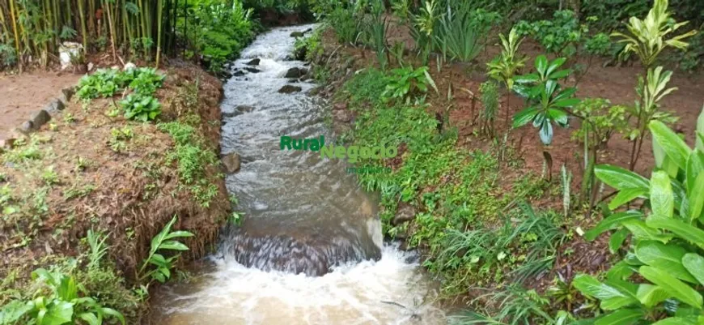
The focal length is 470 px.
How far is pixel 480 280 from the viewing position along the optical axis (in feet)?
9.17

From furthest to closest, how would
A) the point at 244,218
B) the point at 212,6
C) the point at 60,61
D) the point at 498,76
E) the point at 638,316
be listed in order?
the point at 212,6
the point at 60,61
the point at 244,218
the point at 498,76
the point at 638,316

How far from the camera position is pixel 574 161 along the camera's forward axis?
310cm

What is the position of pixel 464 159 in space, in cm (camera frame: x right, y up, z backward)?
(84, 2, -350)

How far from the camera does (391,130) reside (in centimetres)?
417

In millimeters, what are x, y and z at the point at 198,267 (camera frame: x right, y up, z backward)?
(-1070, -729, -3266)

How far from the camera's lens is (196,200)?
332 centimetres

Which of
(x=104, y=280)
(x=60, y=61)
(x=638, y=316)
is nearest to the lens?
(x=638, y=316)

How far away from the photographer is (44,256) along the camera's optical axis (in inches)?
96.2

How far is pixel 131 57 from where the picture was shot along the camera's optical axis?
485cm

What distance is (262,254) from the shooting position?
340 centimetres

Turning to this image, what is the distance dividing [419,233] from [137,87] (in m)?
2.68

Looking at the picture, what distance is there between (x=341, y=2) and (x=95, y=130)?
442 cm

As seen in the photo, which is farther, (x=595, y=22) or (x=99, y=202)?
(x=595, y=22)

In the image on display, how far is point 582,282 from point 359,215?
2.19 m

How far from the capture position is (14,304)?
6.85 ft

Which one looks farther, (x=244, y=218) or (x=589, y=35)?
(x=589, y=35)

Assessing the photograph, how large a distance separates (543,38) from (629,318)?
2.53m

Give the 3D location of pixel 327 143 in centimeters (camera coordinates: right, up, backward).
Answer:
(-25, 19, -482)

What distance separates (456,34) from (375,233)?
6.28 ft

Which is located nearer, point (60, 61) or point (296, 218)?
point (296, 218)

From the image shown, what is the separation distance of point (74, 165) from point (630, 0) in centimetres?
539

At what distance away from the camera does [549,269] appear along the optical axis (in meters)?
2.53
